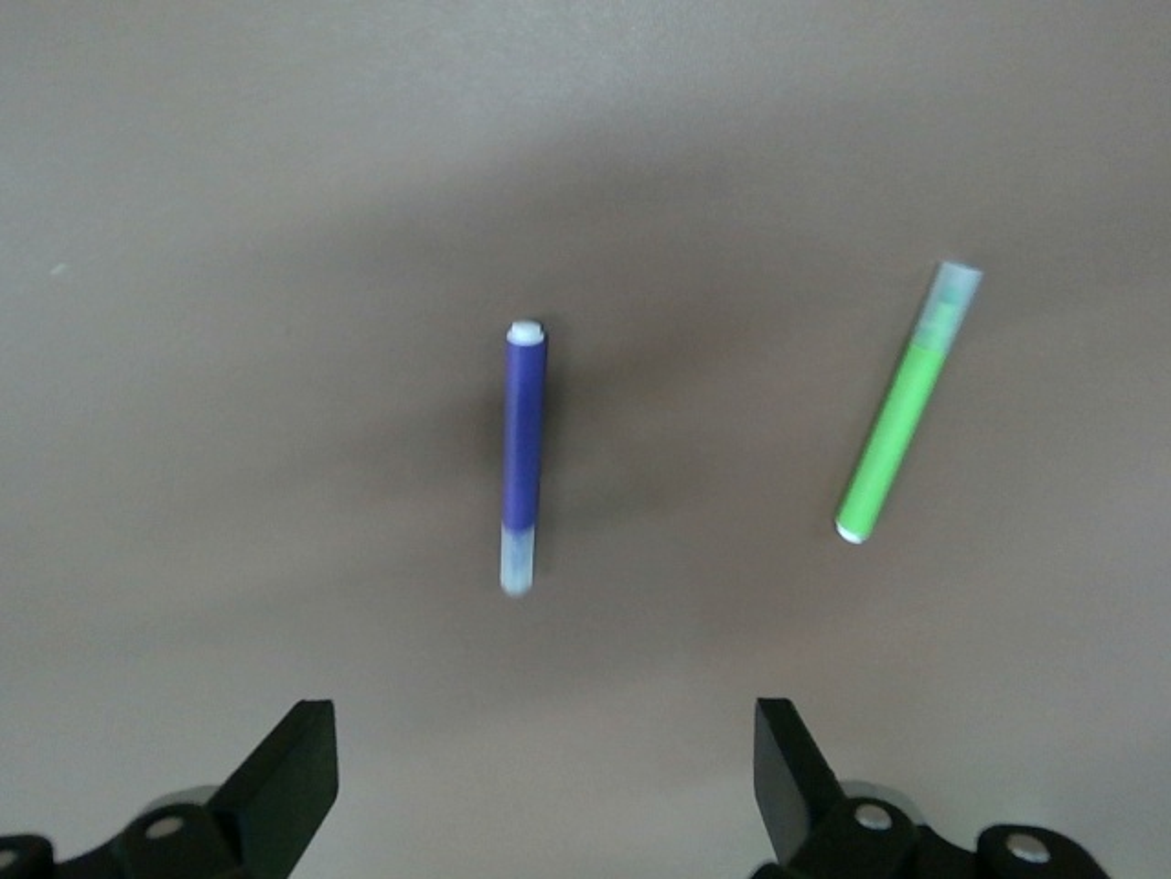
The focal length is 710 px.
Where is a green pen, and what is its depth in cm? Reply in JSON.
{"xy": [901, 418], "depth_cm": 30.6}
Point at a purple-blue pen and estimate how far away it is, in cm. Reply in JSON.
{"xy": [522, 460], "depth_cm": 31.3}
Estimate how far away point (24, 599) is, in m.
0.347
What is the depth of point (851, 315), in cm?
29.5
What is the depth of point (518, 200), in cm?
27.0
